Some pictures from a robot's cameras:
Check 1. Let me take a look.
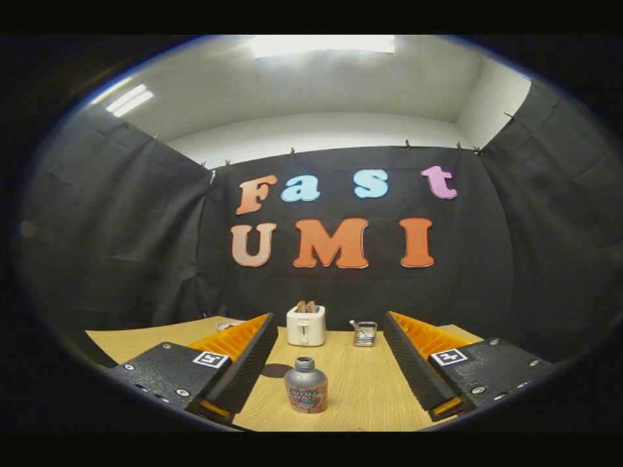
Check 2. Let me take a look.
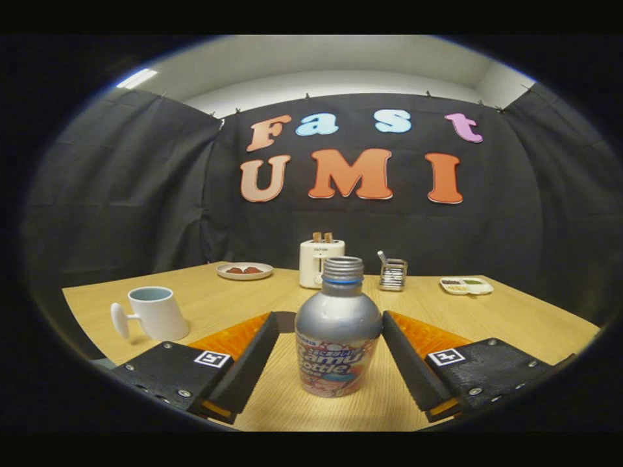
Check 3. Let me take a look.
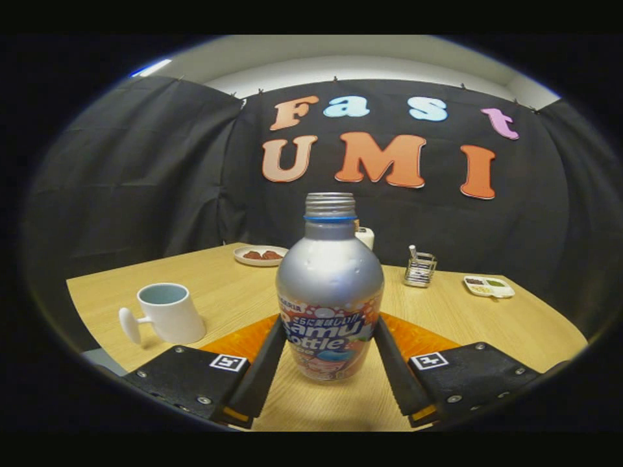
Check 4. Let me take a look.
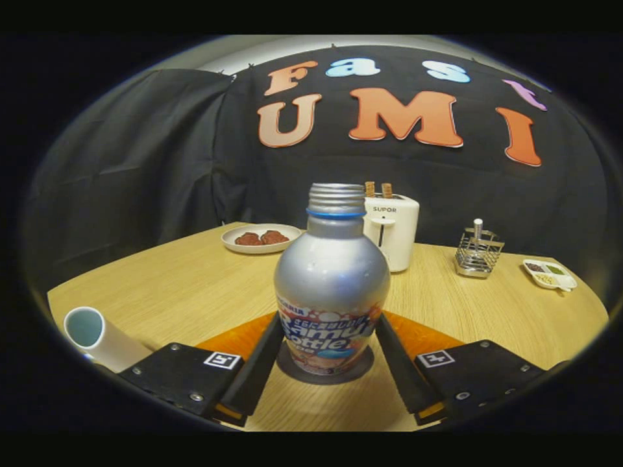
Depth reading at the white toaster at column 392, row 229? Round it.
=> That's 34 cm.
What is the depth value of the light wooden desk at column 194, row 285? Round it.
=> The camera is 29 cm from the light wooden desk at column 194, row 285.
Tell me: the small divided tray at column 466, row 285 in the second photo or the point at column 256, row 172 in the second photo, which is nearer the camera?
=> The small divided tray at column 466, row 285 in the second photo, it seems.
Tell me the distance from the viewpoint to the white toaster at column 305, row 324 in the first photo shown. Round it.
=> About 63 cm.
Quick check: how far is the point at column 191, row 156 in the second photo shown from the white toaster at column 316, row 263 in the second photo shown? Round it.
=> About 88 cm apart.
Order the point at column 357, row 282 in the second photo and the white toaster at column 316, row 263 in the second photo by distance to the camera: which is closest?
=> The nearer one is the point at column 357, row 282 in the second photo.
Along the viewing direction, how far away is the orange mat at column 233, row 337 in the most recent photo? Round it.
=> Estimated at 10 cm.
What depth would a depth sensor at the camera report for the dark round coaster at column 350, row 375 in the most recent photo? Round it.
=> Approximately 14 cm.
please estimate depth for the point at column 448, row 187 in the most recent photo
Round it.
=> The depth is 50 cm.
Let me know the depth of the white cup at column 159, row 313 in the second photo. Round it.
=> About 20 cm.
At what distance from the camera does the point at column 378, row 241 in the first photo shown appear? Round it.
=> 88 cm or so.
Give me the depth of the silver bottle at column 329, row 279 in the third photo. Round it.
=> Roughly 10 cm from the viewpoint.
